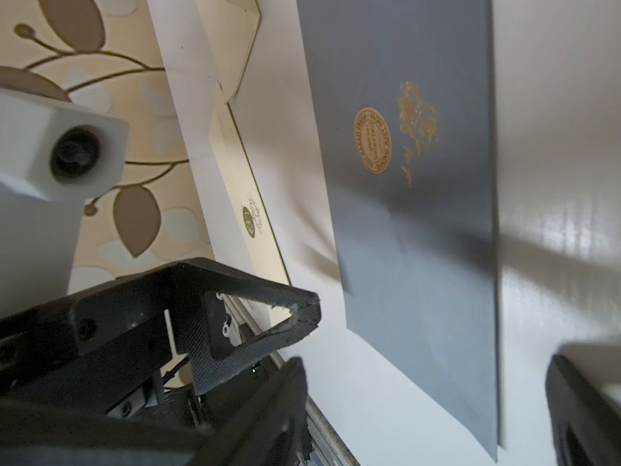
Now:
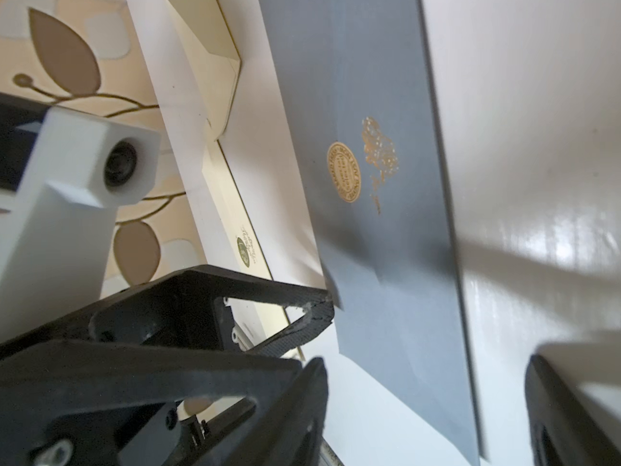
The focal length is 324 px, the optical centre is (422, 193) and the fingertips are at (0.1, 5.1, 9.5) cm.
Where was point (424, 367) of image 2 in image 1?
[443, 350]
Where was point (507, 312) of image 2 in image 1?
[534, 306]
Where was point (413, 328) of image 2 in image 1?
[435, 310]
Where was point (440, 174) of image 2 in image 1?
[488, 150]
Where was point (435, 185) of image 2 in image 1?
[480, 161]
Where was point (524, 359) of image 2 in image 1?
[546, 356]
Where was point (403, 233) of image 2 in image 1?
[435, 210]
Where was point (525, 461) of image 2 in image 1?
[547, 460]
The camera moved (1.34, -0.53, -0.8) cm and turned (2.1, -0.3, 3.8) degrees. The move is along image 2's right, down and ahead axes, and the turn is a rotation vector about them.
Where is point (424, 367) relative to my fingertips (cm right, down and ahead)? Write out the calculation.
Match in image 1: (443, 350)
Lens distortion: small
Corrected for the turn = (443, 350) rotated by (-2.1, 0.3, -3.8) degrees = (456, 363)
Shift in x = 456 - 424 = 32 px
Pixels from centre = 456 - 422 = 34 px
Depth = (focal length · move right - pixels from centre · move ahead) / shift = (324 · 1.34 - 34 · (-0.8)) / 32 = (434.16 - (-27.2)) / 32 = 461.36 / 32 = 14.4 cm
Right of the camera ≈ 0.1 cm
Down from the camera ≈ 7.2 cm
Offset = (right, down, depth) - fingertips = (0.1, 7.2, 14.4) - (0.1, 5.1, 9.5) = (0.0, 2.1, 4.9) cm
Is that point where the fingertips would close? no
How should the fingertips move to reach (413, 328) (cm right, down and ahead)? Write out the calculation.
Match in image 1: (435, 310)
Lens distortion: small
Corrected for the turn = (435, 310) rotated by (-2.1, 0.3, -3.8) degrees = (445, 322)
Shift in x = 445 - 413 = 32 px
Pixels from centre = 445 - 422 = 23 px
Depth = (focal length · move right - pixels from centre · move ahead) / shift = (324 · 1.34 - 23 · (-0.8)) / 32 = (434.16 - (-18.4)) / 32 = 452.56 / 32 = 14.1 cm
Right of the camera ≈ -0.4 cm
Down from the camera ≈ 5.5 cm
Offset = (right, down, depth) - fingertips = (-0.4, 5.5, 14.1) - (0.1, 5.1, 9.5) = (-0.5, 0.4, 4.6) cm
Is that point where the fingertips would close? no
